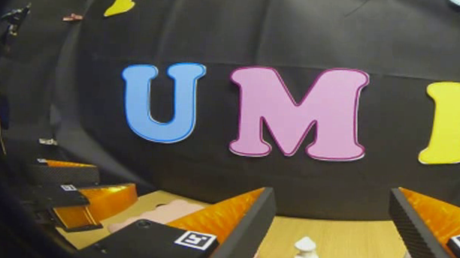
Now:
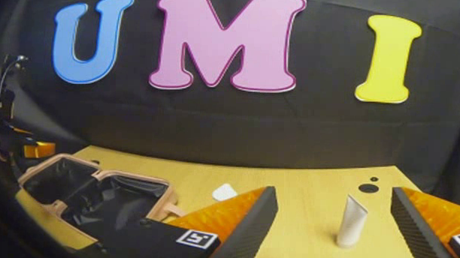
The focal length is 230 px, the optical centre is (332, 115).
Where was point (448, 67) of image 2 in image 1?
out of view
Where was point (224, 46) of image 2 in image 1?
[298, 121]
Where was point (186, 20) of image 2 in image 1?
[260, 96]
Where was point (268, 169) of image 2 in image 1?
[337, 221]
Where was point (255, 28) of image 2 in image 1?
[325, 105]
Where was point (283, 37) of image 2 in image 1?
[352, 113]
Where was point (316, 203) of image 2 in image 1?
[381, 255]
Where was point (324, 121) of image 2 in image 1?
[392, 184]
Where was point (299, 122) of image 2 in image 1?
[369, 186]
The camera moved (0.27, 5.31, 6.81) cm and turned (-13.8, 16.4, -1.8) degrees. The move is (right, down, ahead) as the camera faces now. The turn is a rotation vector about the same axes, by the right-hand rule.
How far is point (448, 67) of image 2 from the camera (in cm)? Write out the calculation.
In image 1: out of view, so can't triangulate
Estimated depth ≈ 63.8 cm
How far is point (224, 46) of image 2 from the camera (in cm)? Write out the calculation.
In image 1: (298, 121)
Lens distortion: too large to triangulate
Estimated depth ≈ 46.2 cm
